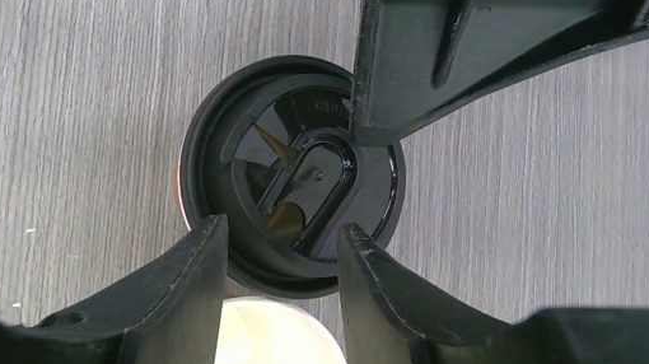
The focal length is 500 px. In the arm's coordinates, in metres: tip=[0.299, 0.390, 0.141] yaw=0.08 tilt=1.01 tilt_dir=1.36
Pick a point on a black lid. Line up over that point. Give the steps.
Black lid: pixel (271, 162)
Going straight down, the gripper lands at: (262, 233)
Offset right in the picture ≈ 0.003 m
Offset up in the picture ≈ 0.024 m
Picture right, in the arm's axes = (cos(yaw), sin(yaw)) = (cos(0.08), sin(0.08)) = (0.997, 0.080)
Picture up, in the arm's axes = (-sin(yaw), cos(yaw)) = (-0.080, 0.997)
Move = offset right × picture right + offset up × picture up = 0.003 × (0.997, 0.080) + 0.024 × (-0.080, 0.997) = (0.001, 0.024) m
Target = tip + move = (0.299, 0.390) + (0.001, 0.024) = (0.300, 0.414) m
Distance to move = √(0.001² + 0.024²) = 0.024 m
Lined up before the move (within 0.02 m)? 0.024 ≥ 0.02, so no
